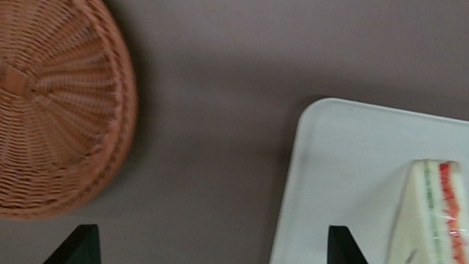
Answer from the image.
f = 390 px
Move the jaws to point at the reddish-brown wicker basket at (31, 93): how far each way? -> Left by 22.3 centimeters, then up by 2.2 centimeters.
Find the distance between the reddish-brown wicker basket and the camera. -> 42.4 centimeters.
